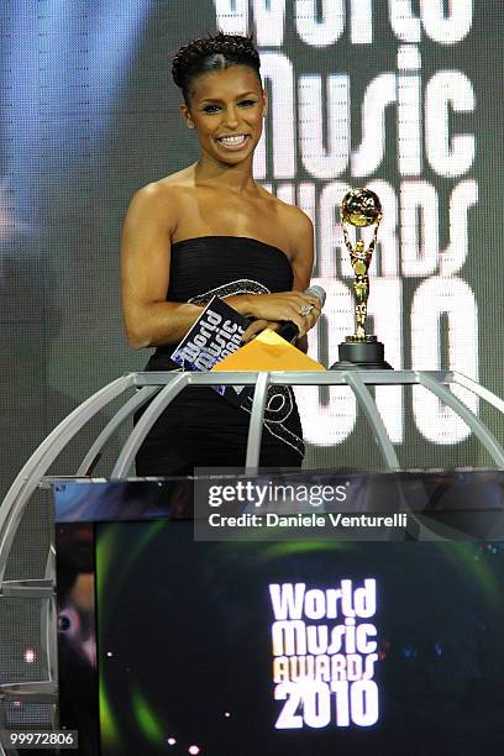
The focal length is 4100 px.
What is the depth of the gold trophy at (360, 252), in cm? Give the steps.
Edge pixels: (362, 188), (360, 369)
Physical size ~ 28.1 cm
Apparent size = sqrt((362 - 360)**2 + (369 - 188)**2) = 181 px
Depth = focal length * physical size / apparent size = 4100 * 28.1 / 181 = 636.5 cm
